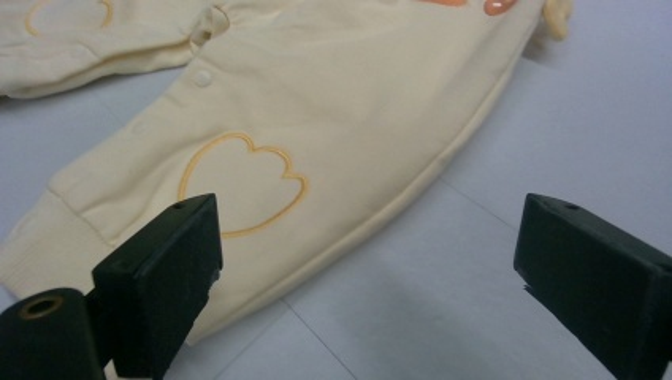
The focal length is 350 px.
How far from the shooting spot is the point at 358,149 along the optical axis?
174 mm

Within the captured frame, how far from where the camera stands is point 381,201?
14.6 centimetres

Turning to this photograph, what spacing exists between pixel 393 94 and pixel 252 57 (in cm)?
8.4

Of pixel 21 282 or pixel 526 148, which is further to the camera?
pixel 526 148

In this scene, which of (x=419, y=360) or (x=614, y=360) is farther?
(x=419, y=360)

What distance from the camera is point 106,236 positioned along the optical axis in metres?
0.146

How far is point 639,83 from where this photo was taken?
205 millimetres

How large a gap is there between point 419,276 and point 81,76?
0.222 m

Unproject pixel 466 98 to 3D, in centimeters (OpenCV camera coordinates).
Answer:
(6.6, -4.6, 17.4)

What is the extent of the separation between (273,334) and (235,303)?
2.1cm

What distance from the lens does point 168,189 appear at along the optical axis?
161mm

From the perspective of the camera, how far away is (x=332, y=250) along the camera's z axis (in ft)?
0.451

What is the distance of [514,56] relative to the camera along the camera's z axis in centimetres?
18.5

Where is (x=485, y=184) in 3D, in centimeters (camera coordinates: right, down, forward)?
(7.4, -0.2, 16.9)

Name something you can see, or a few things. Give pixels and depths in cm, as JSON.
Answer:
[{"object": "small round snap", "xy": [205, 76], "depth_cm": 18.8}]

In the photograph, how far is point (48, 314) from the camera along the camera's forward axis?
55mm

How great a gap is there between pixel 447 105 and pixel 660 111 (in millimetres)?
126

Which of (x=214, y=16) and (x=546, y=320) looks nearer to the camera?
(x=546, y=320)
